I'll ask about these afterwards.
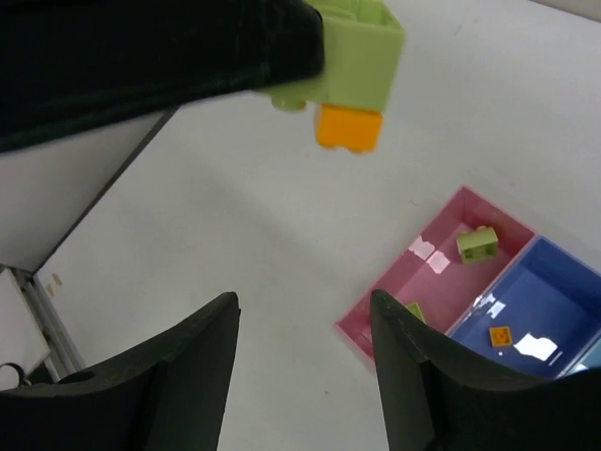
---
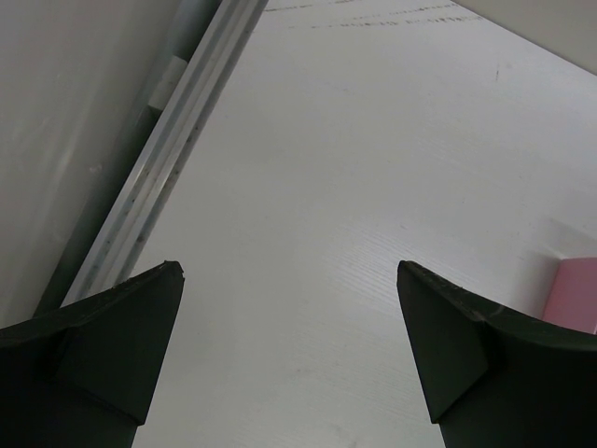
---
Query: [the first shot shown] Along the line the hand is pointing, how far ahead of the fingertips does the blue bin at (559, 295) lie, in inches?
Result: ~4.3 inches
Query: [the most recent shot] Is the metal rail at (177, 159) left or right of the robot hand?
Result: Left
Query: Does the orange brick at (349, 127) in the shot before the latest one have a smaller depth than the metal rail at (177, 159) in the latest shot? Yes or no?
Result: Yes
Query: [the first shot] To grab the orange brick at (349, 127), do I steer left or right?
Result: Right
